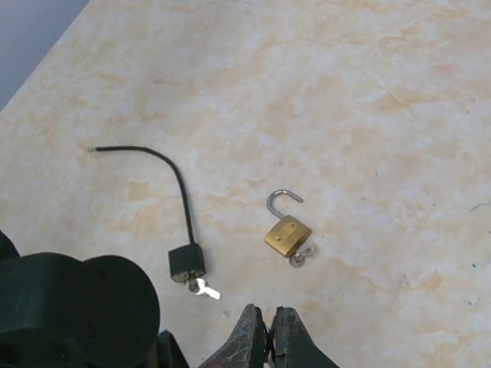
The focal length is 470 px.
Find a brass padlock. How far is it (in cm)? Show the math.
Pixel: (285, 237)
Endpoints: (273, 226), (309, 229)
Span in pixels = sqrt((309 - 273)^2 + (229 - 226)^2) = 36 px
Real span: about 3.6 cm
Distance from the camera = focal length * real span / span in pixels = 470 * 3.6 / 36 = 47.0 cm
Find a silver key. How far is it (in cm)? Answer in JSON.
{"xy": [206, 290], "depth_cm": 46.8}
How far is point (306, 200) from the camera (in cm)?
47.9
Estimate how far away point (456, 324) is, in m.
0.390
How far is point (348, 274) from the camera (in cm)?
43.4
